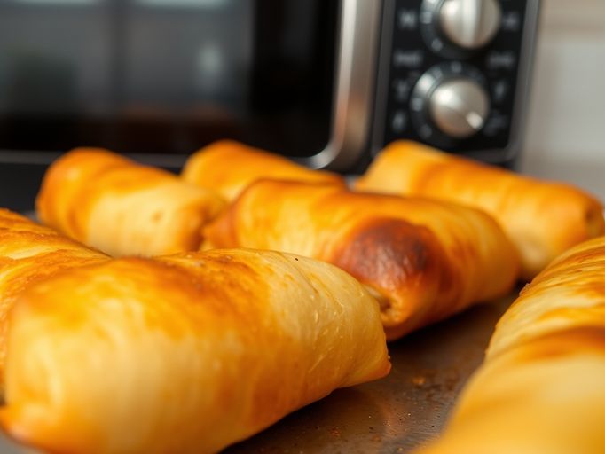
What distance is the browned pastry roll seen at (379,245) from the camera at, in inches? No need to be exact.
It's about 19 in away.

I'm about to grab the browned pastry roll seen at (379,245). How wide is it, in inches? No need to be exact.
2 in, roughly.

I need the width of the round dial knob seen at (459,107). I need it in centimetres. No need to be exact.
I'd put it at 3 cm.

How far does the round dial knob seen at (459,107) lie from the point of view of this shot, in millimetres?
Somewhere near 676 mm.

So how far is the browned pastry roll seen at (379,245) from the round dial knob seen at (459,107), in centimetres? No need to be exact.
roughly 22 cm

